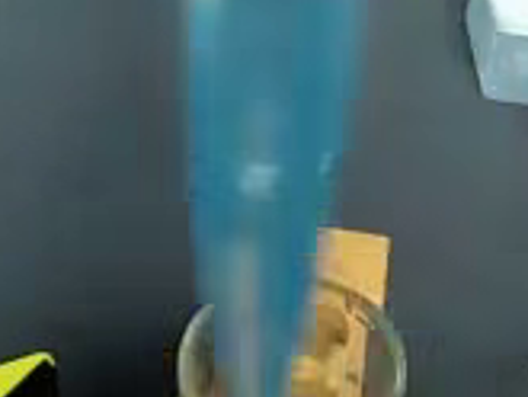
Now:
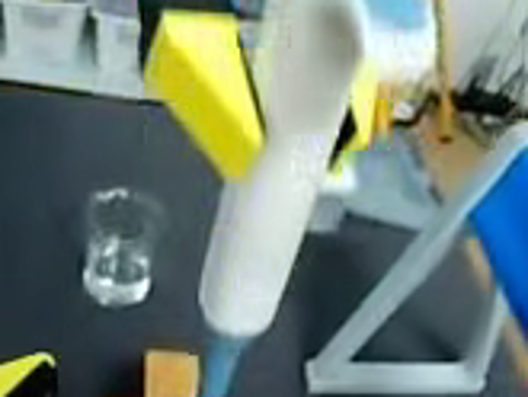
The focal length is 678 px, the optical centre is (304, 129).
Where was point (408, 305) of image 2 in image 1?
out of view
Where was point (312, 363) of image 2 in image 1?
out of view
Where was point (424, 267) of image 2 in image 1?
out of view
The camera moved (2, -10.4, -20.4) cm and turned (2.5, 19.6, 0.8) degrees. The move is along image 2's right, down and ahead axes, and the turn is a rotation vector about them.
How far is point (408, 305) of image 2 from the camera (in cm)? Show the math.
Same point in image 1: out of view, so can't triangulate
Estimated depth ≈ 65.1 cm
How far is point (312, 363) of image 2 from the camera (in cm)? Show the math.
Same point in image 1: out of view, so can't triangulate
Estimated depth ≈ 54.6 cm
